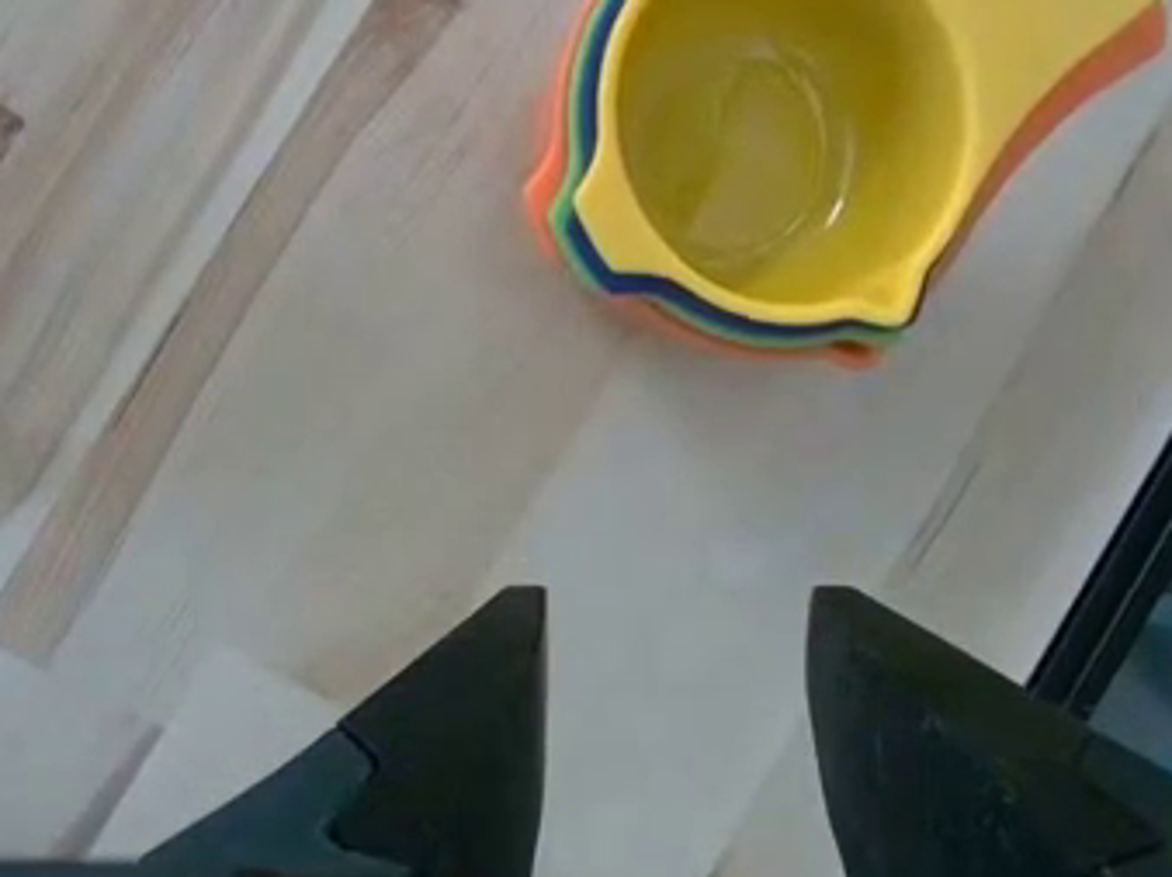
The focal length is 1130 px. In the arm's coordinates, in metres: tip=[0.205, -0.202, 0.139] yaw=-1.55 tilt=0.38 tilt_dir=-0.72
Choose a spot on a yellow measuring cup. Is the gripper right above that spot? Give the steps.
Yellow measuring cup: pixel (854, 50)
Spot straight below the gripper: (465, 488)
Offset right in the image ≈ 0.069 m
Offset up in the image ≈ 0.088 m
Image right, in the arm's axes = (cos(yaw), sin(yaw)) = (cos(-1.55), sin(-1.55)) = (0.021, -1.000)
Image up, in the arm's axes = (-sin(yaw), cos(yaw)) = (1.000, 0.021)
Move = offset right × image right + offset up × image up = 0.069 × (0.021, -1.000) + 0.088 × (1.000, 0.021) = (0.089, -0.067) m
Goal = tip + move = (0.205, -0.202) + (0.089, -0.067) = (0.294, -0.269) m
Distance to move = √(0.089² + (-0.067)²) = 0.111 m
Lined up (within 0.02 m)? 0.111 ≥ 0.02, so no
